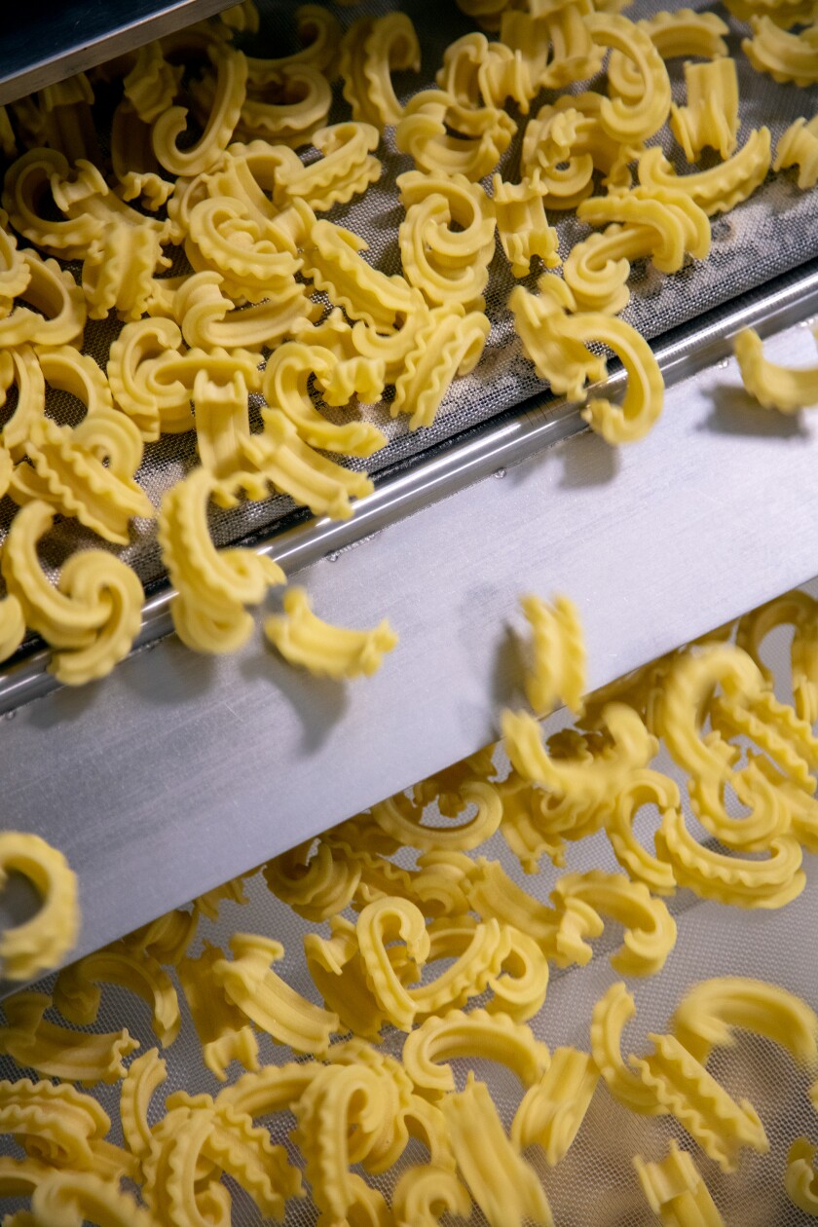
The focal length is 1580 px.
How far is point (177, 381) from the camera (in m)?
0.358
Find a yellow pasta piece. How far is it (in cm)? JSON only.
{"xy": [209, 572], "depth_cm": 33.1}
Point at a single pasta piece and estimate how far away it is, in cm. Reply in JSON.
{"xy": [326, 641], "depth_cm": 34.5}
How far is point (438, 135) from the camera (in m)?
0.385
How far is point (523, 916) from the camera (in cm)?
35.7
